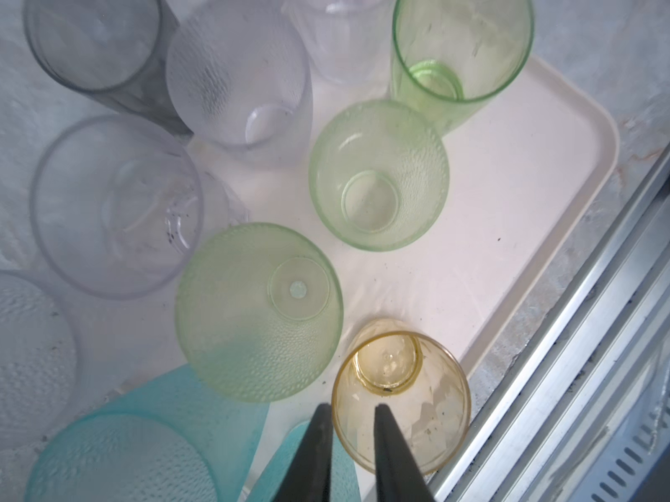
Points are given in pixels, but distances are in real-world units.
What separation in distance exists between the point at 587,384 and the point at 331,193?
0.25 meters

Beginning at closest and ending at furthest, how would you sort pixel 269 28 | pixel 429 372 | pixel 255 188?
1. pixel 269 28
2. pixel 429 372
3. pixel 255 188

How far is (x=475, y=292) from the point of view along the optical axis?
8.55 inches

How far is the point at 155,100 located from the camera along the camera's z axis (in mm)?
182

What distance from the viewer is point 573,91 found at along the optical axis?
0.672ft

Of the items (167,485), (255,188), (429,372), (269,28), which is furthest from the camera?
(255,188)

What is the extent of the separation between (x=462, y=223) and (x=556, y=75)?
125mm

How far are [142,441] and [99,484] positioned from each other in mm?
22

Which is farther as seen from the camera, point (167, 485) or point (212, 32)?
point (212, 32)

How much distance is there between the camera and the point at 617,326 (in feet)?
0.70

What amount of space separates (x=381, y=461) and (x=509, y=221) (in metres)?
0.21

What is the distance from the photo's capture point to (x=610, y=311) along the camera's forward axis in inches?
8.39

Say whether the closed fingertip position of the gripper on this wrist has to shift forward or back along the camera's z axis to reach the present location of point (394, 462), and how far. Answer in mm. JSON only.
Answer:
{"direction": "back", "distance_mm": 27}

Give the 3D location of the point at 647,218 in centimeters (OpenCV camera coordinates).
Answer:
(25.4, -2.5, 21.1)

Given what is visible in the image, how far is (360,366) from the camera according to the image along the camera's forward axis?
0.720 ft

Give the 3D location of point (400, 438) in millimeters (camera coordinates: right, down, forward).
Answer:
(18, 47, 74)

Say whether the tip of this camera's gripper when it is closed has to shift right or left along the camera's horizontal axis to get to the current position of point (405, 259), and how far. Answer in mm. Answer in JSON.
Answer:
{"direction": "right", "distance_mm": 50}

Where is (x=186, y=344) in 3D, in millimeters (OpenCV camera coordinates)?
(-66, 40, 132)

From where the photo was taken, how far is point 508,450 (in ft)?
0.71

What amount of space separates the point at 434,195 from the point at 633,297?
213 millimetres

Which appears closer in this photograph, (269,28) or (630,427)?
(269,28)

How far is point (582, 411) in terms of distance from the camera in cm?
21.2

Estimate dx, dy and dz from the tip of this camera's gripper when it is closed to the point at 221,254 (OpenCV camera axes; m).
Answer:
(-0.057, -0.051, 0.038)

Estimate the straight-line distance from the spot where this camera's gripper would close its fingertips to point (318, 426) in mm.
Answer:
17

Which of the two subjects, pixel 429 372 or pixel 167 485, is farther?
pixel 429 372

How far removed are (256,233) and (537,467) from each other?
0.28 meters

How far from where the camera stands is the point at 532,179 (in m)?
0.21
